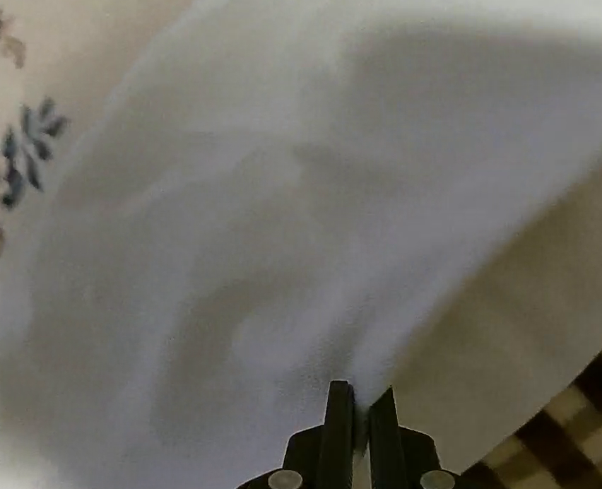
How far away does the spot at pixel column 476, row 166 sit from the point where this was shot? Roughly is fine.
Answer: 133 millimeters.
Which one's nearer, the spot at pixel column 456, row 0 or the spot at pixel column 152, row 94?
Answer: The spot at pixel column 456, row 0.
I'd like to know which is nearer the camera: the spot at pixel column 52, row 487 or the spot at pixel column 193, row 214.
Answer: The spot at pixel column 193, row 214.
